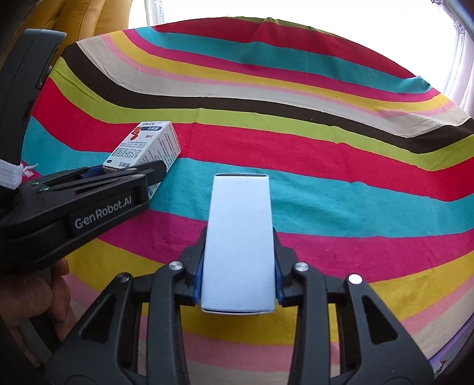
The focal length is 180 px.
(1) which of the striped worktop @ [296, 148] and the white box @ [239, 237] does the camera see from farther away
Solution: striped worktop
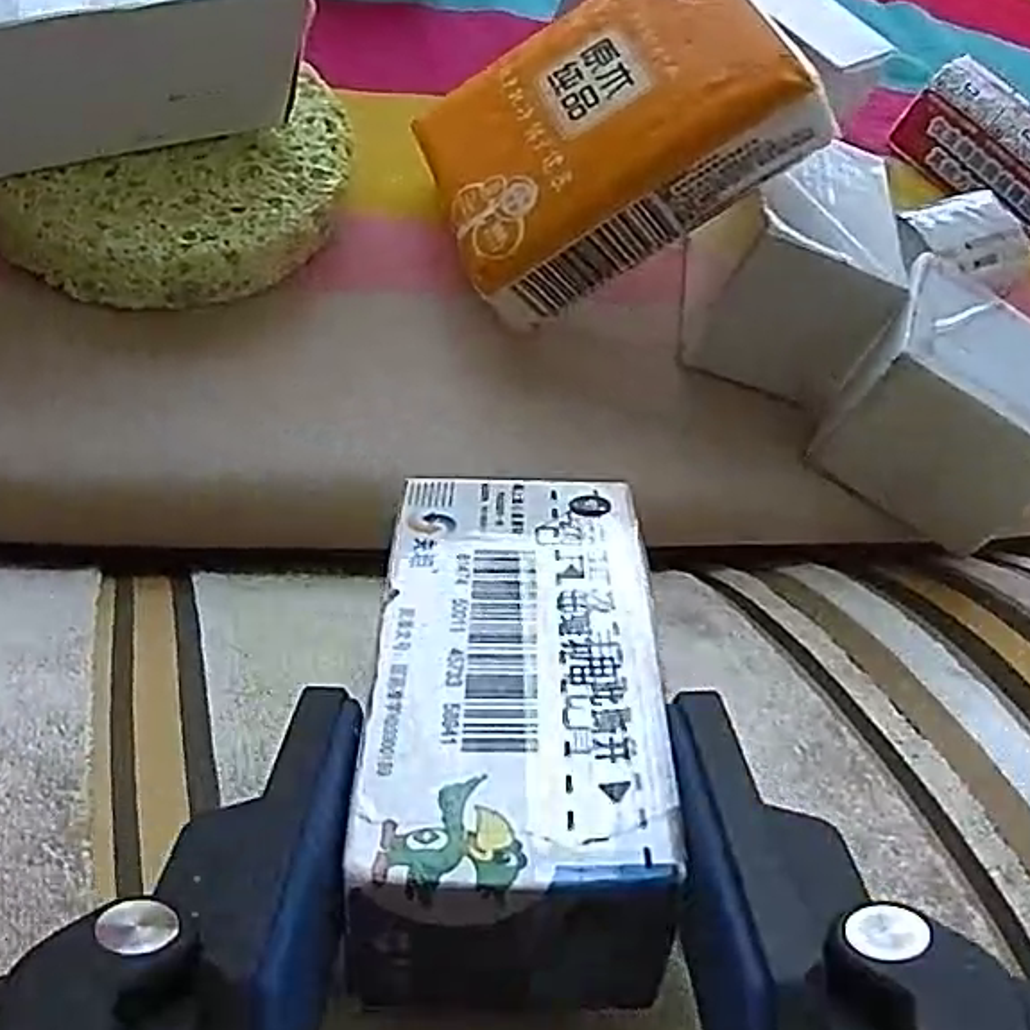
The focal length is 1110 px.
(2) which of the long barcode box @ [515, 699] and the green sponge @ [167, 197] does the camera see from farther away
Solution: green sponge
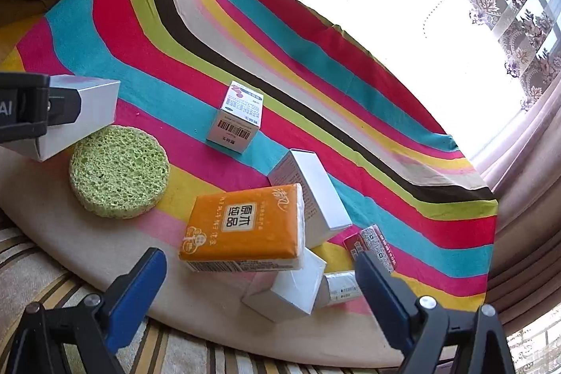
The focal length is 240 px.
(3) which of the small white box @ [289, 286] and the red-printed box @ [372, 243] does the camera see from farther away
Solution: red-printed box
